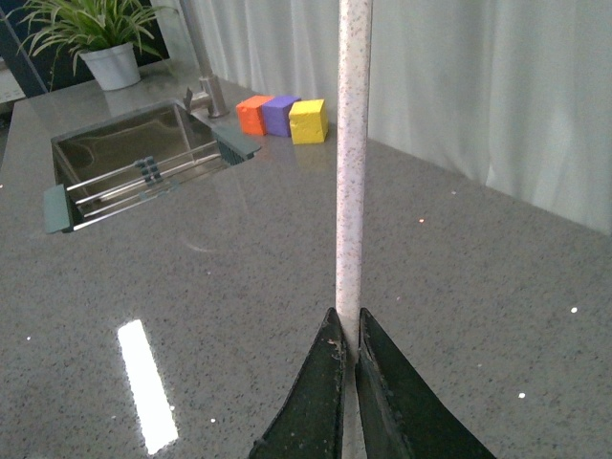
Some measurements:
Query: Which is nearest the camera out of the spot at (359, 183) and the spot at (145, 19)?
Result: The spot at (359, 183)
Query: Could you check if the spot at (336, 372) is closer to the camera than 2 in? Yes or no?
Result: No
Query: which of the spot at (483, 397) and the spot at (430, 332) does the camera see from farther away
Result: The spot at (430, 332)
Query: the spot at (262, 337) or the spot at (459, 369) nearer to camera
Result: The spot at (459, 369)
